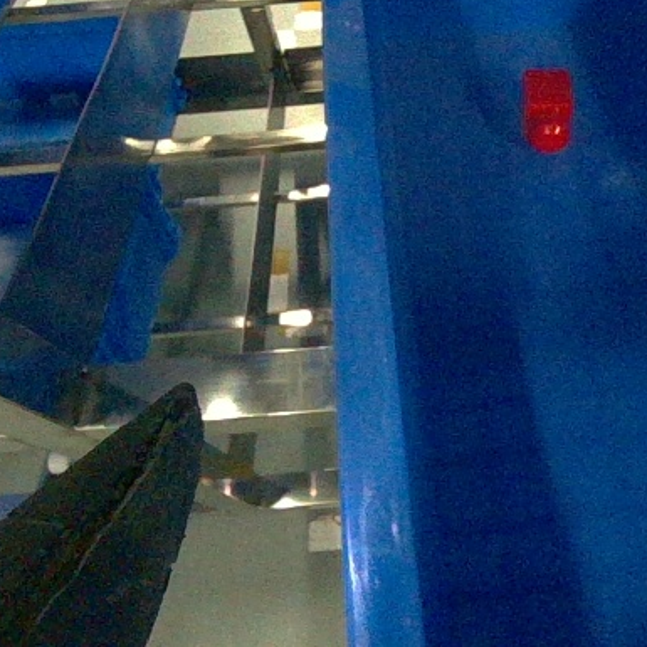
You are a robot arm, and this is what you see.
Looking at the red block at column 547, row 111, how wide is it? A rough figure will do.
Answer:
3 centimeters
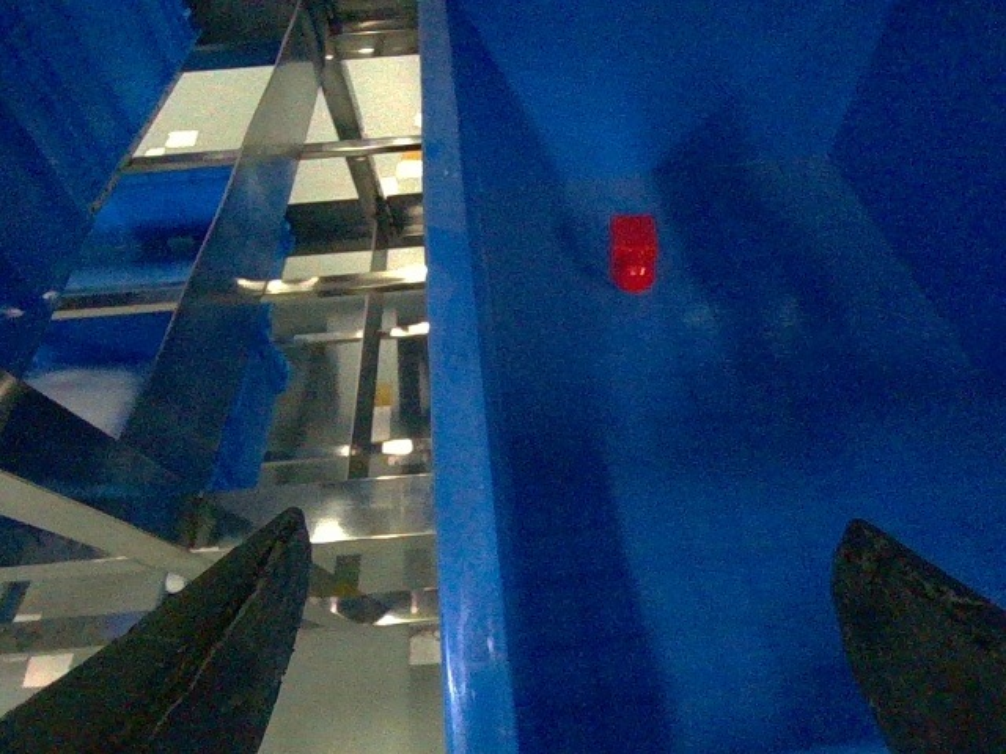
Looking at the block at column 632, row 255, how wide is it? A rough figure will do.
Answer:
3 centimeters
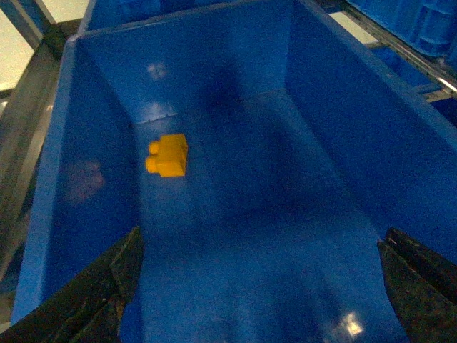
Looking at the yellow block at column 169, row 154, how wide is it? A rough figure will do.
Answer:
6 centimeters
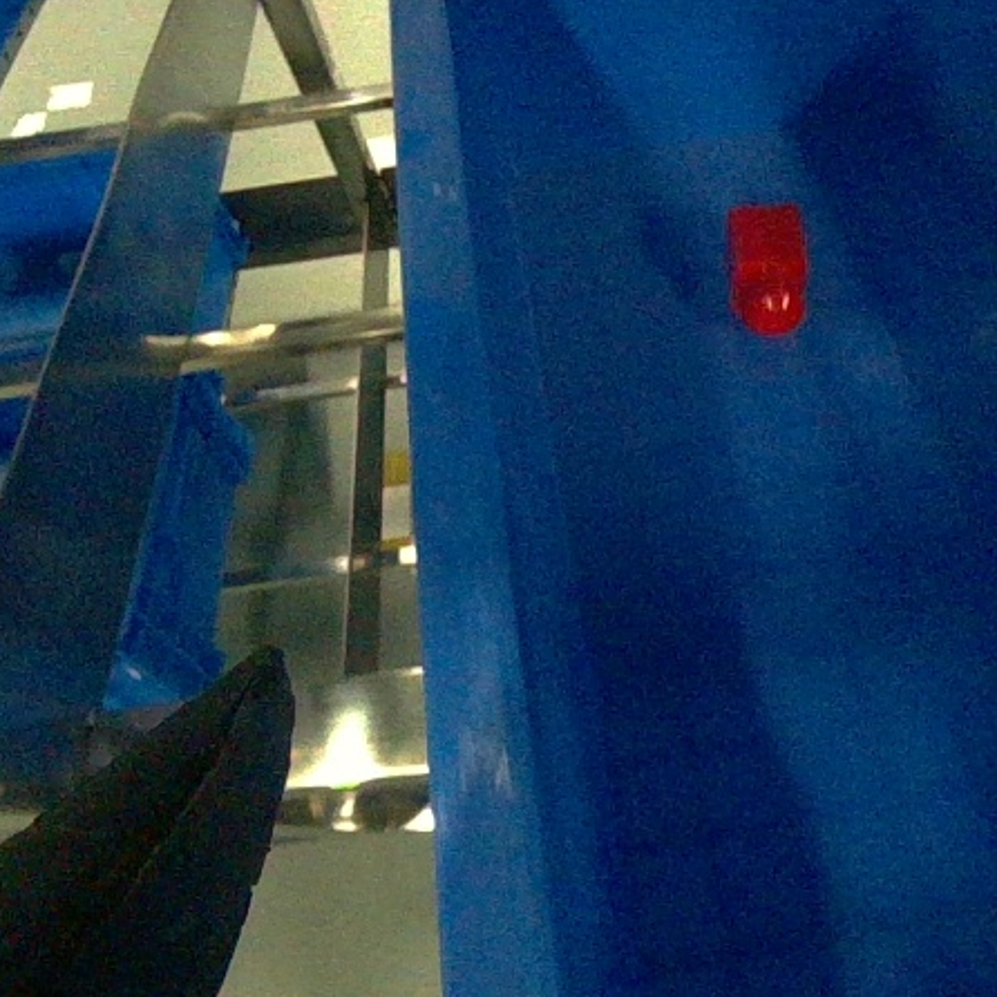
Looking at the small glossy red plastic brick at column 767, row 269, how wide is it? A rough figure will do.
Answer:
3 centimeters
